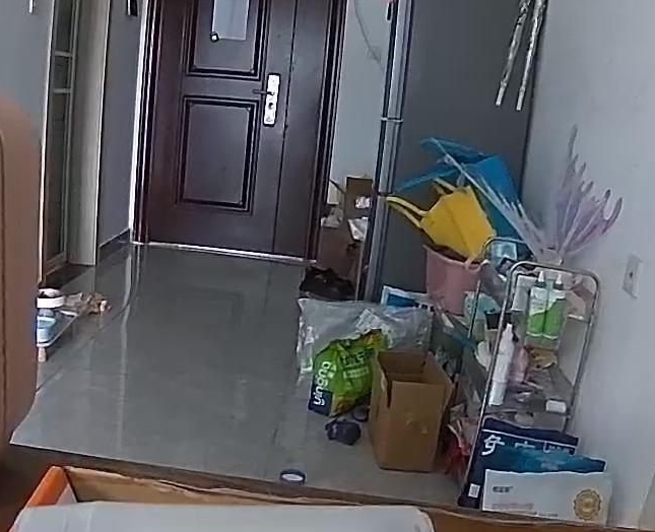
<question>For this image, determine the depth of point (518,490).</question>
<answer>Approximately 60.9 inches.</answer>
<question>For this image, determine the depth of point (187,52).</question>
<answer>Approximately 176.6 inches.</answer>
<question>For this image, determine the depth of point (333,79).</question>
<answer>Approximately 177.6 inches.</answer>
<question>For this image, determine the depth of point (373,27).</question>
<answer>Approximately 174.2 inches.</answer>
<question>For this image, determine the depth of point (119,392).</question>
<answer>Approximately 98.5 inches.</answer>
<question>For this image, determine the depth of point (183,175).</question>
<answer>Approximately 182.5 inches.</answer>
